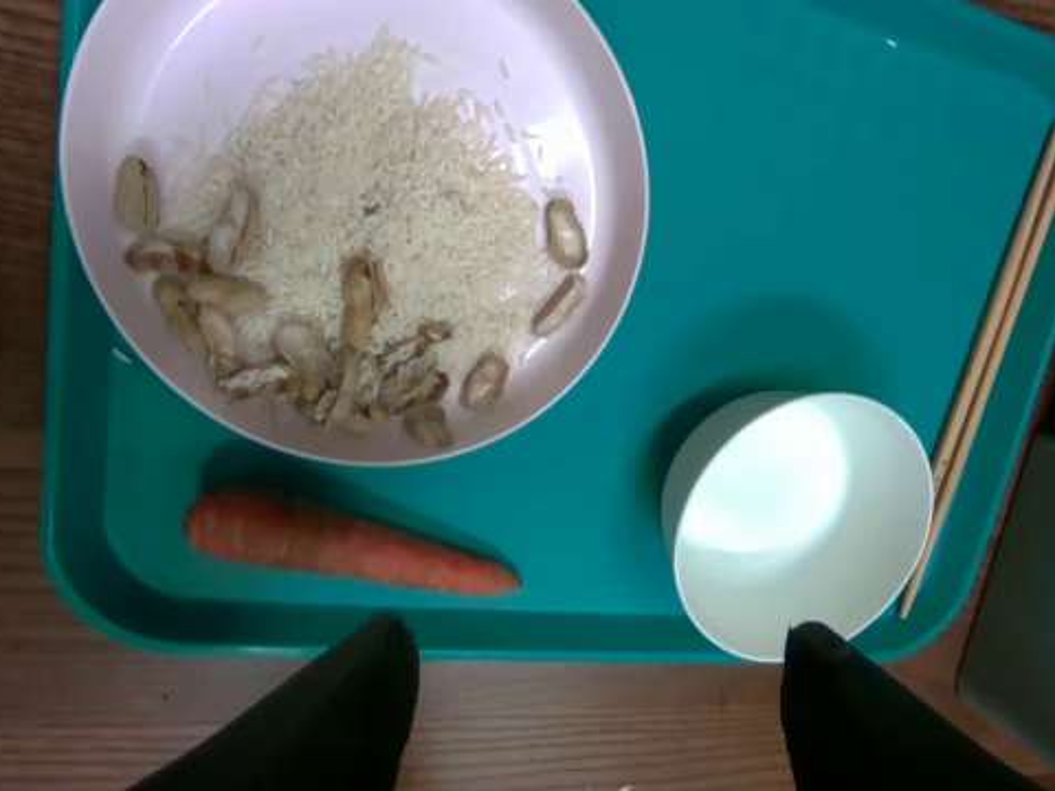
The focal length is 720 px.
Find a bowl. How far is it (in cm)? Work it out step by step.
Location: (176, 62)
Edge pixels: (73, 232), (645, 232)
Apparent size = 645 − 73 = 572 px
Physical size ≈ 18.4 cm
Depth = focal length × physical size / apparent size = 720 × 18.4 / 572 = 23.2 cm
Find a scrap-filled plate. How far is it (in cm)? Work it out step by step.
Location: (352, 139)
Edge pixels: (73, 232), (645, 232)
Apparent size = 645 − 73 = 572 px
Physical size ≈ 18.4 cm
Depth = focal length × physical size / apparent size = 720 × 18.4 / 572 = 23.2 cm
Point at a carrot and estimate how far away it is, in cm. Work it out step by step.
Location: (256, 528)
Edge pixels: (187, 518), (498, 563)
Apparent size = √((498 − 187)² + (563 − 518)²) = 314 px
Physical size ≈ 11.6 cm
Depth = focal length × physical size / apparent size = 720 × 11.6 / 314 = 26.6 cm
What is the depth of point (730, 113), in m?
0.285
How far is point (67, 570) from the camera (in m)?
0.244
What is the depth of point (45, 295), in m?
0.237
